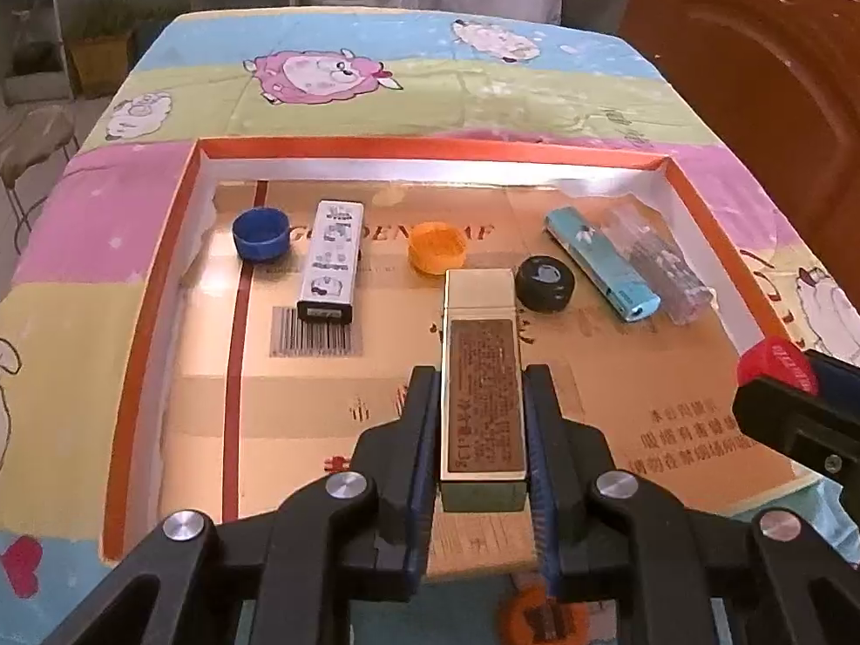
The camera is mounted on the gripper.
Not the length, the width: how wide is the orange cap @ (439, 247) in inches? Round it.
1
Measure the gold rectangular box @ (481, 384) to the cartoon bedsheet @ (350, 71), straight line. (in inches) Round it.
15
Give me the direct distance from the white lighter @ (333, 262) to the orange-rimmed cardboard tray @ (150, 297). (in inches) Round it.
3
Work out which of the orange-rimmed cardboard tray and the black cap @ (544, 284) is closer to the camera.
orange-rimmed cardboard tray
